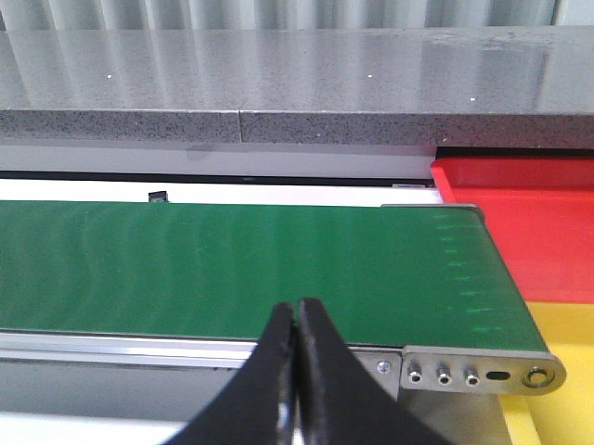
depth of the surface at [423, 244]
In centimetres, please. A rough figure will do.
32 centimetres
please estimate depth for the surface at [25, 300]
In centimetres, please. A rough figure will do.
28 centimetres
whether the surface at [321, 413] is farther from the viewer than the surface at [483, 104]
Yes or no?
No
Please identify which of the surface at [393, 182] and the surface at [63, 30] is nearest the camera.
The surface at [393, 182]
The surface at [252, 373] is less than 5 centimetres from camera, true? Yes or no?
No
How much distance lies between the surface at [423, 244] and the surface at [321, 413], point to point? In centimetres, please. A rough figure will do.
27 centimetres
